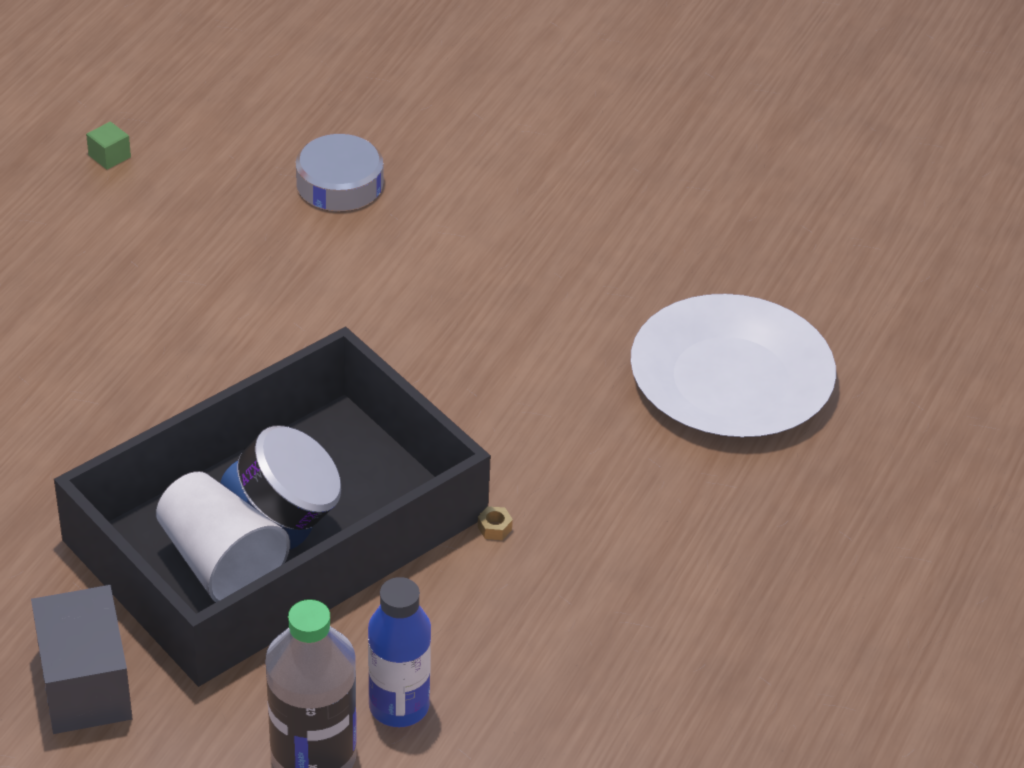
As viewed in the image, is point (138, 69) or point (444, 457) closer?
point (444, 457)

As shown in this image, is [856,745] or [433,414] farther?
[433,414]

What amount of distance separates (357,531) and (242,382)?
199mm

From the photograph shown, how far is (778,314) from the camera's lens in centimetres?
224.8

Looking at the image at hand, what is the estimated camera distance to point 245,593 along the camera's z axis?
1.908 metres

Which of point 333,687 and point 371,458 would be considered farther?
point 371,458

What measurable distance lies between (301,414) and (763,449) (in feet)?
1.346

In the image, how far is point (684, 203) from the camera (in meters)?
2.386

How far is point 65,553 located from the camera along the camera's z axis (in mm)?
2030

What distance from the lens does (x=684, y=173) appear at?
242.0 centimetres

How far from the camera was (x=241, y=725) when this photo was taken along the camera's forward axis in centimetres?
190.9

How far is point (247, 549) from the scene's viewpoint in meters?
2.017

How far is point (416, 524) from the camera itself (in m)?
2.011

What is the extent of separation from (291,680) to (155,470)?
0.335 metres

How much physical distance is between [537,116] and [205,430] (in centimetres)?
58.8

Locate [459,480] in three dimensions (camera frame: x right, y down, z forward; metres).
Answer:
(-0.044, 0.080, 2.016)

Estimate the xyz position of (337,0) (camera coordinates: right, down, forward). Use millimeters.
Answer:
(-188, -412, 2607)

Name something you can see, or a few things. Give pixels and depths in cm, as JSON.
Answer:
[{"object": "plate", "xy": [733, 365], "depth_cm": 221.8}, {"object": "can", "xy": [339, 172], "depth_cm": 234.6}]
